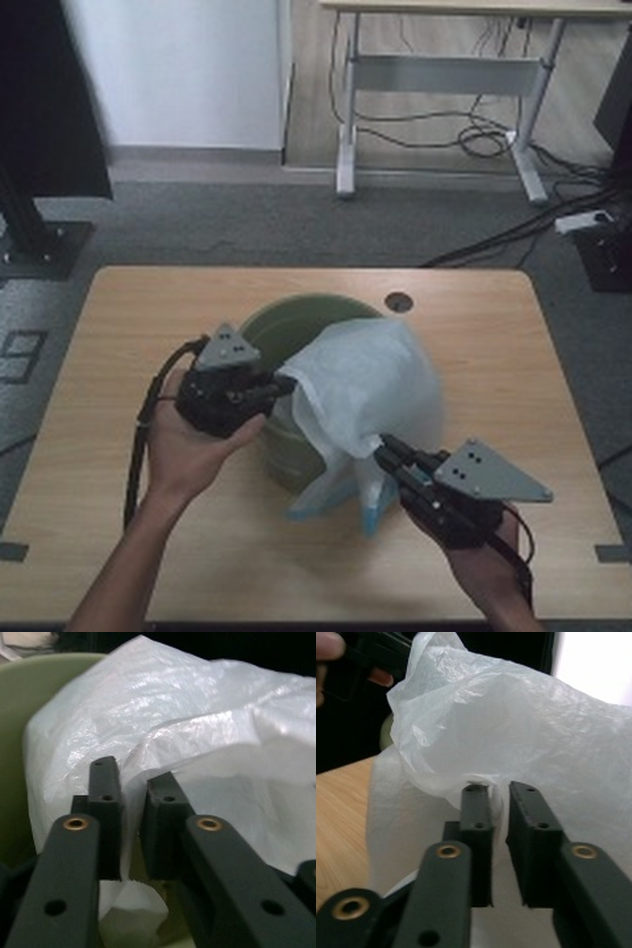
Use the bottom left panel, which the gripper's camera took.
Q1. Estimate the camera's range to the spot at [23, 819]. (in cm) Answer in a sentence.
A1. The depth of the spot at [23, 819] is 25.6 cm.

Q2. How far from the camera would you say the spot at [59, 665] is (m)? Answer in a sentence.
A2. In this image, the depth of the spot at [59, 665] is roughly 0.212 m.

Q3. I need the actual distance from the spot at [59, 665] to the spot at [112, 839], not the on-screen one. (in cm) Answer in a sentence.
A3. In the real scene, the spot at [59, 665] and the spot at [112, 839] are separated by 18.3 cm, point to point.

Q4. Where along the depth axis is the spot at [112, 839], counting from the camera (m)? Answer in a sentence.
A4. The spot at [112, 839] has a depth from the camera of 0.081 m.

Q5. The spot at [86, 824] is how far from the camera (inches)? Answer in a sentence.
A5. The camera sees the spot at [86, 824] at a depth of 2.9 in.

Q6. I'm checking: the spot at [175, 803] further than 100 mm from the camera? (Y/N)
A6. N.

